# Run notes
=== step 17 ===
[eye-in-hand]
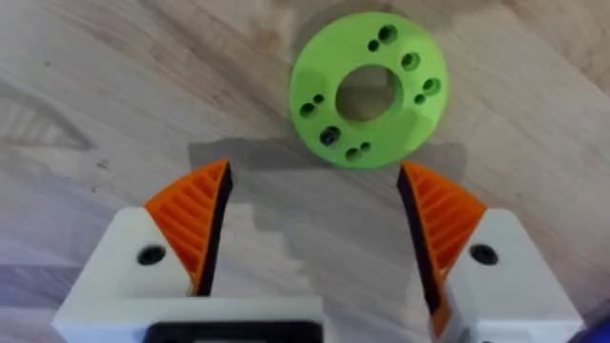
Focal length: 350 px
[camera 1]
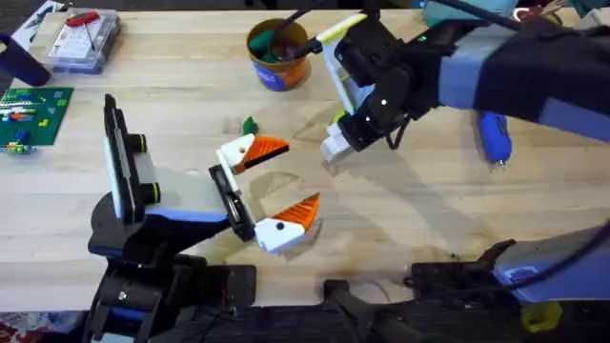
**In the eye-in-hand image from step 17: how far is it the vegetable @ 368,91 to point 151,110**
Approximately 13.3 centimeters.

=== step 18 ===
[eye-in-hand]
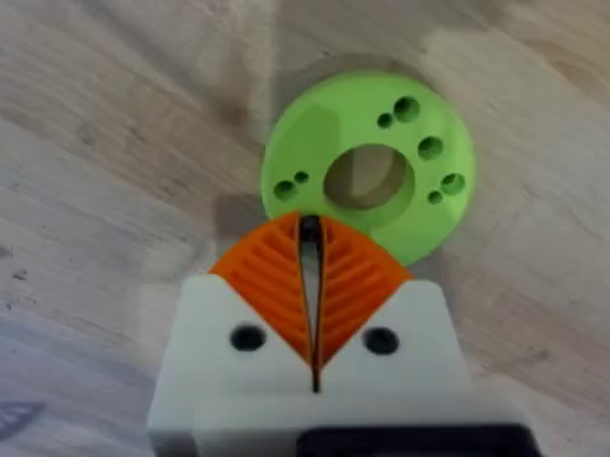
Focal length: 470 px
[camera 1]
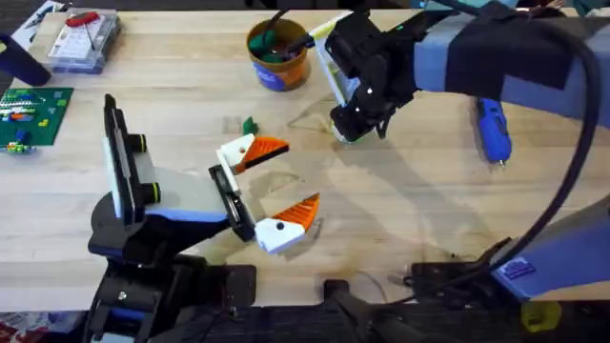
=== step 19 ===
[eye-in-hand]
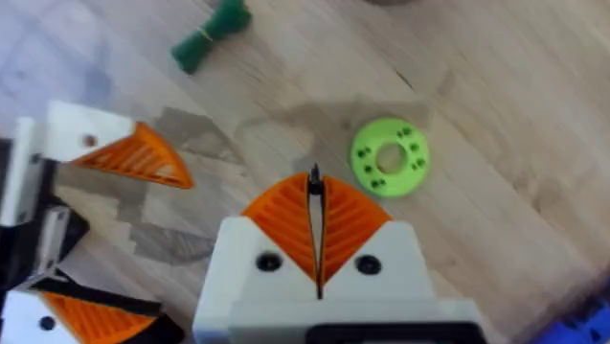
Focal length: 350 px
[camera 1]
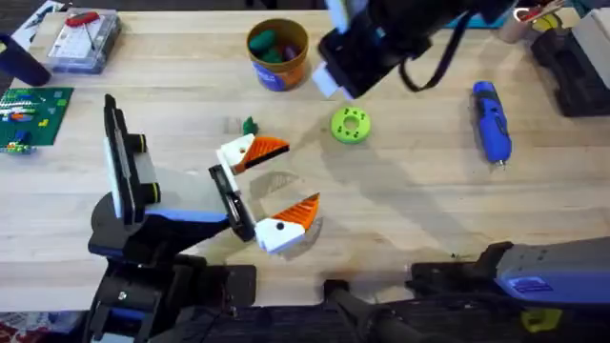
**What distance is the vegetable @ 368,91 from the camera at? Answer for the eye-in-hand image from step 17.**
Approximately 21.4 centimeters.

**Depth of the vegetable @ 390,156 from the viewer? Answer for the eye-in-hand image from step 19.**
Roughly 41.7 centimeters from the viewpoint.

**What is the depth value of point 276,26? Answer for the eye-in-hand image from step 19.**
Roughly 38.6 centimeters from the viewpoint.

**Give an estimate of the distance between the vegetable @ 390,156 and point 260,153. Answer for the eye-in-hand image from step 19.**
15.5 centimeters

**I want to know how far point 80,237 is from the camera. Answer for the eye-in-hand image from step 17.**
I'd estimate 24.7 centimeters.

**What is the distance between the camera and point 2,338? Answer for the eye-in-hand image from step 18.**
Point 2,338 sits about 24.2 centimeters away.

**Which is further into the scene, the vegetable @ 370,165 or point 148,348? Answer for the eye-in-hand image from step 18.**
Point 148,348 is more distant.

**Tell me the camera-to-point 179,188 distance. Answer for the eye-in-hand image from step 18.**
Point 179,188 sits about 21.1 centimeters away.

